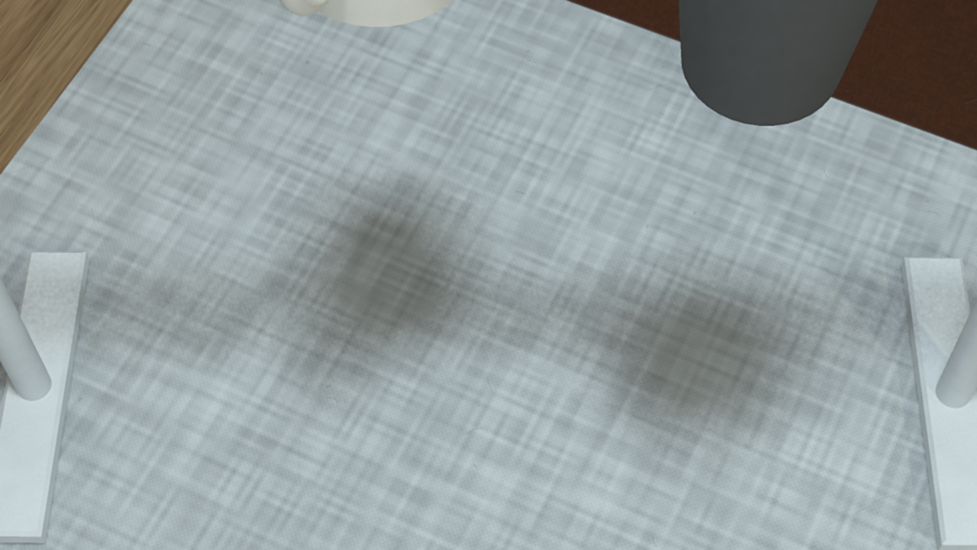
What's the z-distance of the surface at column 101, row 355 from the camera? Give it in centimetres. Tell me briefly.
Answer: Roughly 88 cm.
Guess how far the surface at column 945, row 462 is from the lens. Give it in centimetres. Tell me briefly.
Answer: 83 cm from the camera.
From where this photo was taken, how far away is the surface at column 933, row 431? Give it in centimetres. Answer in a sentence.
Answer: I'd say 84 cm.
